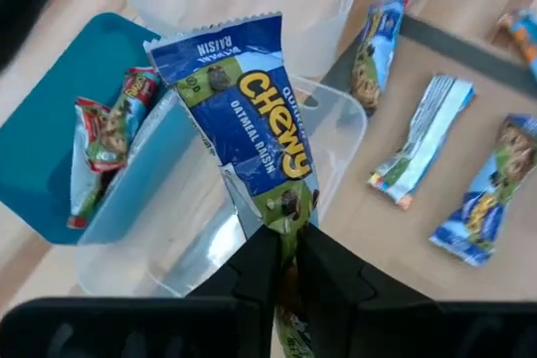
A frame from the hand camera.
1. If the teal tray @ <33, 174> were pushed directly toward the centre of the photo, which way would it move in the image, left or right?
right
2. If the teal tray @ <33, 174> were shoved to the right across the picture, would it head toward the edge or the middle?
the middle
